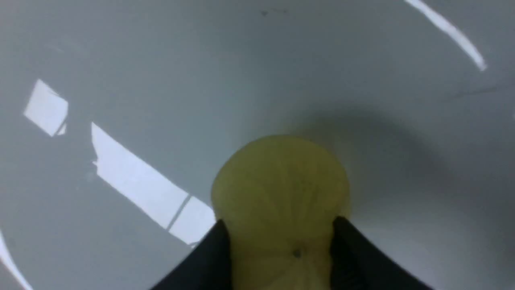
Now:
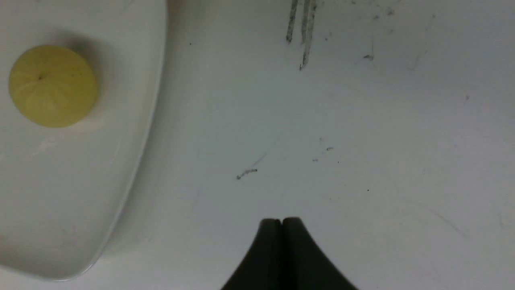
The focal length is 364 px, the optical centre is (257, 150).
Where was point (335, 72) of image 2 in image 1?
out of view
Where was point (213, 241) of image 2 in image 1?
out of view
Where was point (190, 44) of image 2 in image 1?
out of view
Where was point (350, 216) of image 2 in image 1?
out of view
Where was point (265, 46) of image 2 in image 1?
out of view
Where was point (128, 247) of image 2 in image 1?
out of view
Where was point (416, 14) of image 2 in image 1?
out of view
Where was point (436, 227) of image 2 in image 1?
out of view
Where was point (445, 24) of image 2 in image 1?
out of view
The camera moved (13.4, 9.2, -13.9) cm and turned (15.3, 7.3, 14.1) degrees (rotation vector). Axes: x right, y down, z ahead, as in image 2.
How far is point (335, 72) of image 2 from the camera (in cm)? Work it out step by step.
Same point in image 1: out of view, so can't triangulate
Depth ≈ 26.1 cm
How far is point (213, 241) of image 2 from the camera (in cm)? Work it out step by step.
Same point in image 1: out of view, so can't triangulate
Depth ≈ 26.7 cm
